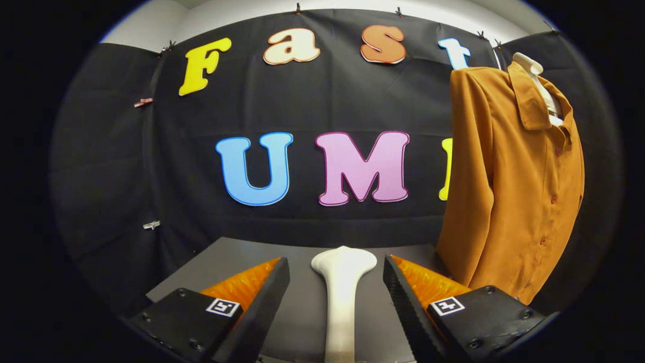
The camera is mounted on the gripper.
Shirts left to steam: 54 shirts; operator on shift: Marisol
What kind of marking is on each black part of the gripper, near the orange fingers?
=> A black-and-white square marker
How far apart, point to point, are the white garment steamer at (343, 298) and the grey table at (236, 267)? A rough figure will do.
=> 24 centimeters
What's the distance from my viewpoint to the white garment steamer at (343, 298)? A rough figure will do.
=> 23 centimeters
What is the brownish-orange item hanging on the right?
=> It is a long-sleeved, button-up shirt on a hanger.
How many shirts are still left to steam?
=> 54 shirts
Distance of the grey table at (236, 267) from the lens? A rough figure will do.
=> 34 centimeters
How far would I have to move to get from point (496, 233) to point (419, 153) in a straight line? A rough figure will do.
=> 61 centimeters
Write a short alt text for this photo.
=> A robot gripper faces a hanging shirt and a black curtain decorated with big colourful letters.
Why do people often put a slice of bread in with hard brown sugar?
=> The sugar takes up moisture from the bread and becomes soft again.
